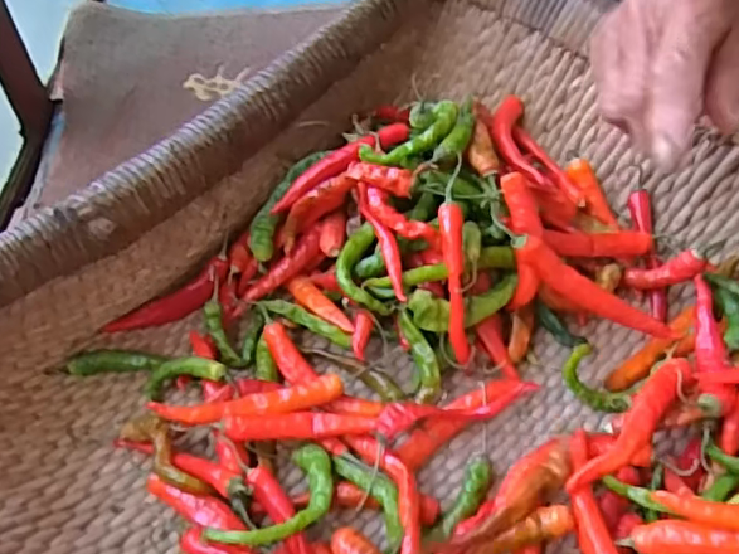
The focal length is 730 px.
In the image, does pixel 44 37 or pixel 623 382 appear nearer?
pixel 623 382

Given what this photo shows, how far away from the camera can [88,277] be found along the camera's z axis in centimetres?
45.9

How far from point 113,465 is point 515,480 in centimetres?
24.6

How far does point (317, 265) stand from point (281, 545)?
0.635ft

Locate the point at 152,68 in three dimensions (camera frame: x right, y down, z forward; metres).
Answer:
(-0.355, -0.341, 1.176)

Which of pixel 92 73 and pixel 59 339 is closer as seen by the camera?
pixel 59 339

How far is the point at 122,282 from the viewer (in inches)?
18.73

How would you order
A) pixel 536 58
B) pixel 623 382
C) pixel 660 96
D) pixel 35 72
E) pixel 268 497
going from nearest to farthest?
pixel 660 96, pixel 268 497, pixel 623 382, pixel 536 58, pixel 35 72

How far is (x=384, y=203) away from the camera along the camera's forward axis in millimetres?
455

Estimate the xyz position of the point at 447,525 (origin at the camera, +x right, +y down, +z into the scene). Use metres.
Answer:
(0.043, 0.138, 0.406)

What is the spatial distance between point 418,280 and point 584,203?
139 mm

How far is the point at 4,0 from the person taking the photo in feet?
3.298

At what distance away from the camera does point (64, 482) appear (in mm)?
436

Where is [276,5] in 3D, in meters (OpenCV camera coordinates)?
(-0.169, -0.491, 1.306)

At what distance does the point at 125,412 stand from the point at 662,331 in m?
0.346

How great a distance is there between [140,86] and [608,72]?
0.935 m

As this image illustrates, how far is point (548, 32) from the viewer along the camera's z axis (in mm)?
529

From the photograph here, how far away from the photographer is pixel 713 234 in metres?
0.506

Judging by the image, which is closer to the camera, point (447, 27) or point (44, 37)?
point (447, 27)

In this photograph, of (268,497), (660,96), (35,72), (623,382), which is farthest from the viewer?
(35,72)

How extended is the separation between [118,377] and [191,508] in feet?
0.381

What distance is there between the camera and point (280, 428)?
433mm

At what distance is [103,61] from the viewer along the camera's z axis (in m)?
1.182
